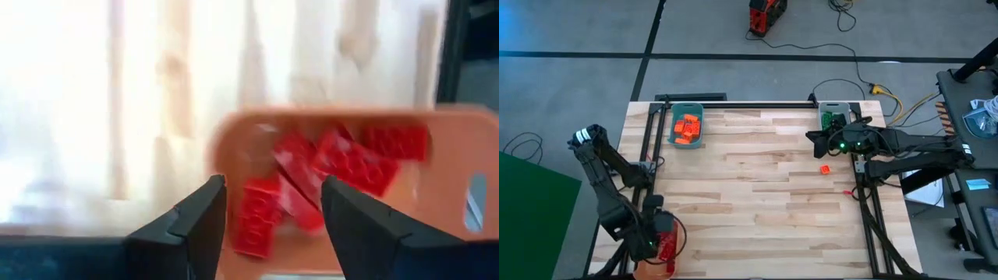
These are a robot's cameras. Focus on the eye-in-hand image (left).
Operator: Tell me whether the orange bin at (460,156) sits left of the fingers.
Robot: Nope
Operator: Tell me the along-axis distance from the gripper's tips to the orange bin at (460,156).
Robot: Around 8.0 cm to go.
